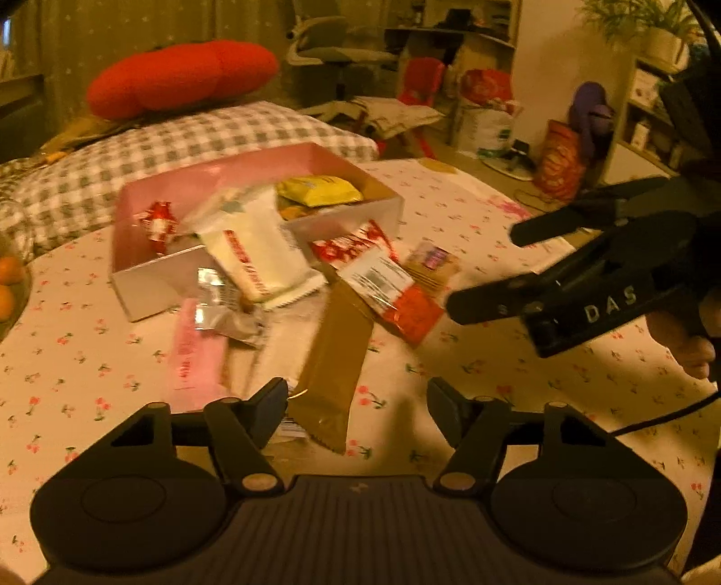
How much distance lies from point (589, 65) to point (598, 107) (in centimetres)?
37.6

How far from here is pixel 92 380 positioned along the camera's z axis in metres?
0.181

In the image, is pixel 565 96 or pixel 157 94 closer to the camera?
pixel 157 94

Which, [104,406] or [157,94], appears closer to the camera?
[104,406]

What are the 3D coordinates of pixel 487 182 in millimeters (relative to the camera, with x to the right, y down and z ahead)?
(585, -555, 1357)

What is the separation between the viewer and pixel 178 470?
0.189 feet

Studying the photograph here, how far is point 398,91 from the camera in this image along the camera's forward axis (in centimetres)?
194.3

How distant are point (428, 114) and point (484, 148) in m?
0.563

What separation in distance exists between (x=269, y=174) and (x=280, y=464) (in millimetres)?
364

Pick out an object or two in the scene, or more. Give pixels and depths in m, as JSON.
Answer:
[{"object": "small red candy", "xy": [158, 223], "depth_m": 0.269}, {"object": "pink-lined box", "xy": [149, 288], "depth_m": 0.212}, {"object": "pink packet", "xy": [194, 356], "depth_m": 0.176}, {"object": "gold bar", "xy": [336, 356], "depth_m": 0.187}]

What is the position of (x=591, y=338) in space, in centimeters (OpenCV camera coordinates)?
(8.2, 1.1, 9.6)

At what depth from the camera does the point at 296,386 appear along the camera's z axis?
6.71 inches

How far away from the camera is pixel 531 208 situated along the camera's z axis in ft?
3.977

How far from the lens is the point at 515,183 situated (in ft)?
4.607

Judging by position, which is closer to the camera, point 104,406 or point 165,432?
point 165,432

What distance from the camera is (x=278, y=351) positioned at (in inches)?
7.50

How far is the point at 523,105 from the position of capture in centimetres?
140.8

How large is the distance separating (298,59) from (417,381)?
6.118 feet
